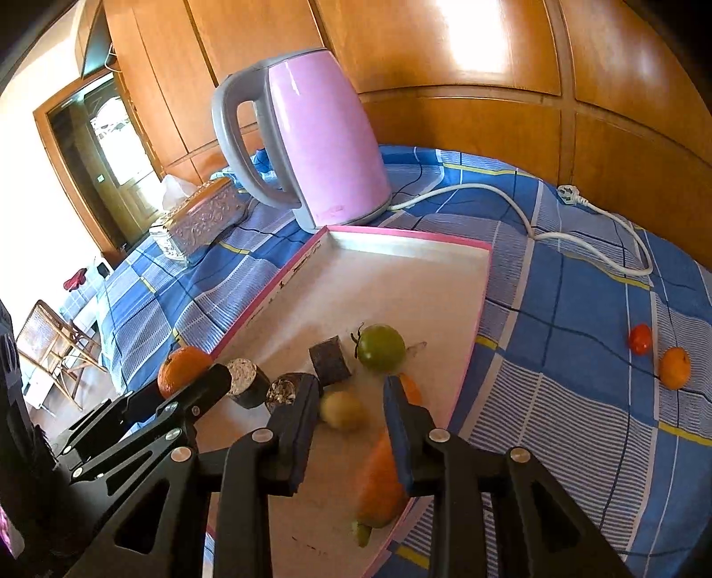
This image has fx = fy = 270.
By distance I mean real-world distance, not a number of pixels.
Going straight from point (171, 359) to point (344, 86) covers 31.7 centimetres.
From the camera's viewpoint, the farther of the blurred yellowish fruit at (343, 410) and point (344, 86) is point (344, 86).
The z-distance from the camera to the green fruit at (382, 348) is 18.1 centimetres.
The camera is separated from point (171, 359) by 13.5 centimetres.
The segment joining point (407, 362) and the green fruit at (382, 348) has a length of 2.9 centimetres.
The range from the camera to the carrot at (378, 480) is 12.0 centimetres.
